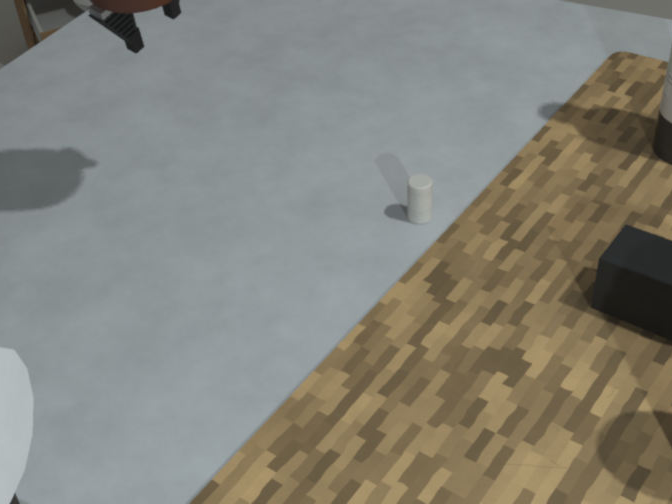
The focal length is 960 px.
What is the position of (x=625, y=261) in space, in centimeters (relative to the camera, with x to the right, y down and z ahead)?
(20.3, 0.7, 68.7)

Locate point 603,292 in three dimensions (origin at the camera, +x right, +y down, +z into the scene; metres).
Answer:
(0.194, 0.029, 0.707)

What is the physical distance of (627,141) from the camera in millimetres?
883

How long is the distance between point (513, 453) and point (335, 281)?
20.8cm

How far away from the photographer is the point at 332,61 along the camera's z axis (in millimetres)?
1026

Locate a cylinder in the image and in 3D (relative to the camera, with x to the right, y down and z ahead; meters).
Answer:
(419, 198), at (0.068, -0.044, 0.794)

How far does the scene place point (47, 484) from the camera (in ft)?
2.057

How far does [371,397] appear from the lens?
26.32 inches

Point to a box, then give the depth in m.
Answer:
(660, 285), 0.673 m

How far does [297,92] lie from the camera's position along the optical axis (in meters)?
0.982

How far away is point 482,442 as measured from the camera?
635 millimetres

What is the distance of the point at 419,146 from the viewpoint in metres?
0.898

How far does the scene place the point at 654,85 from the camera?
952 mm
